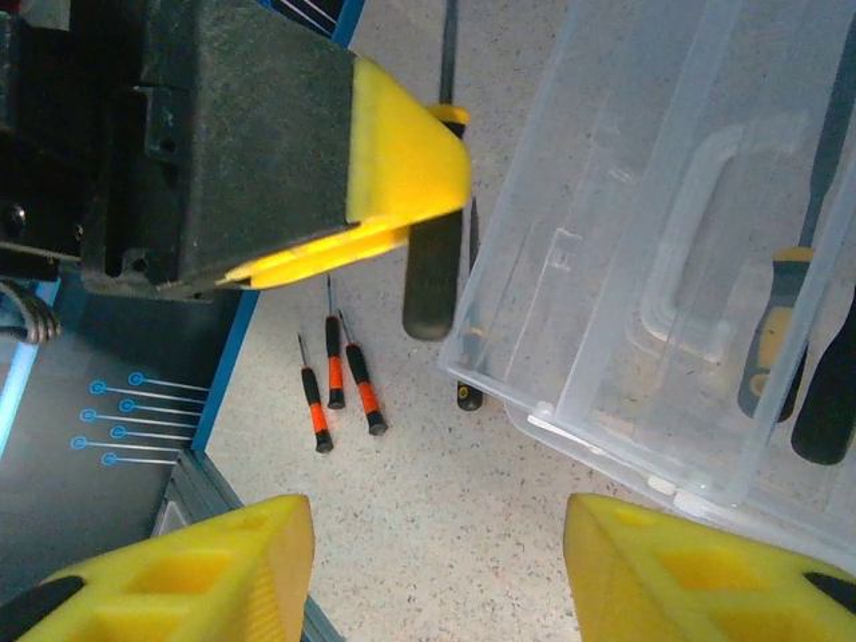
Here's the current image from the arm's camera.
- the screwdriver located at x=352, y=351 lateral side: left
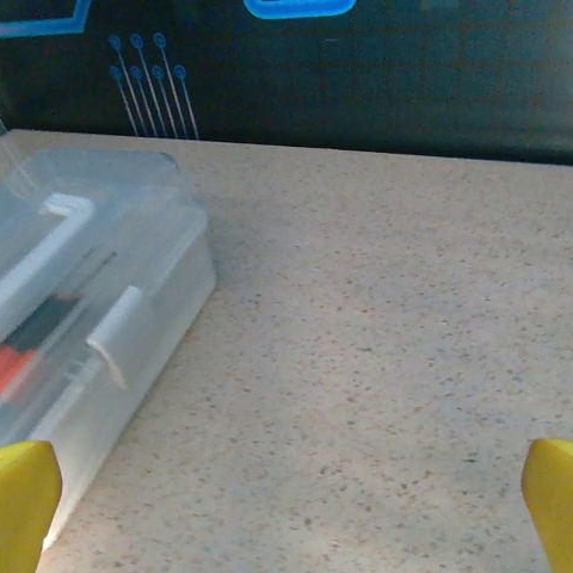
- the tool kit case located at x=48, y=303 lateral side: left
